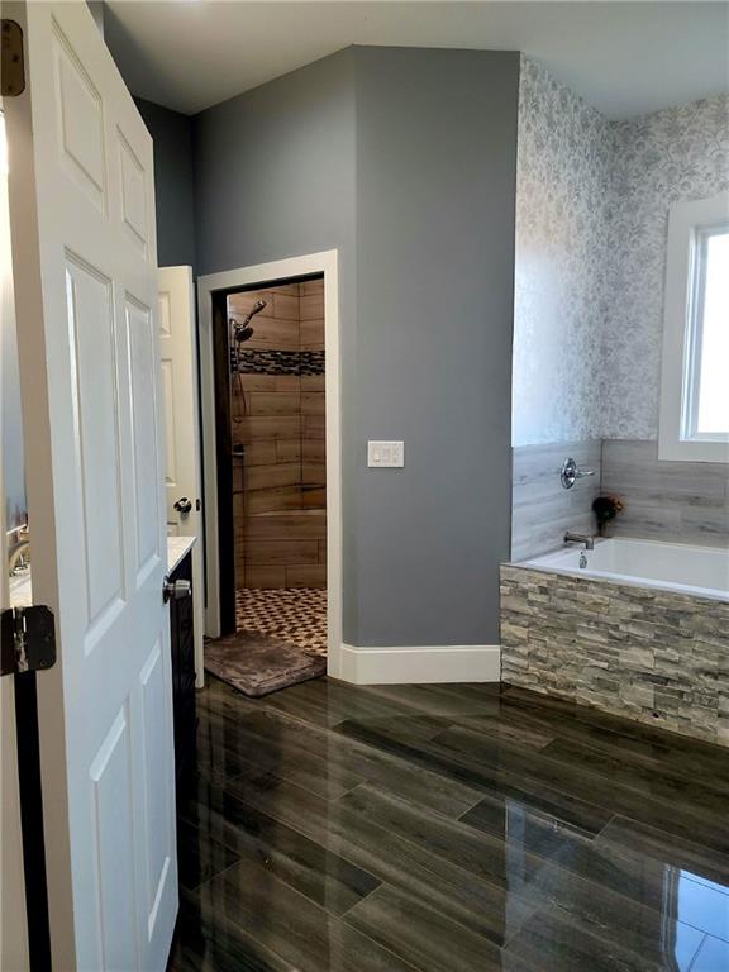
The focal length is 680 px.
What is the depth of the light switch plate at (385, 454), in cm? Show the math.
Edge pixels: (366, 454), (404, 454)
Actual span ≈ 17.8 cm
Apparent span = 404 - 366 = 38 px
Depth = focal length · actual span / apparent span = 680 · 17.8 / 38 = 318.5 cm
